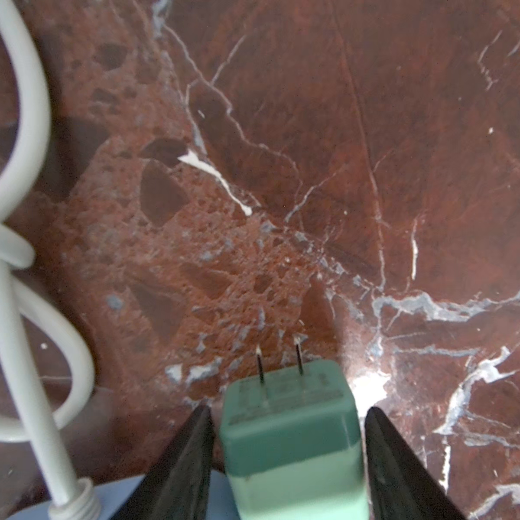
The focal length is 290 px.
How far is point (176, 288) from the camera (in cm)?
9.8
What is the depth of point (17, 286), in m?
0.085
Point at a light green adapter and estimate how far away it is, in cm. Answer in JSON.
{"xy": [290, 434], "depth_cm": 8.2}
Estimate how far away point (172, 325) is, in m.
0.100
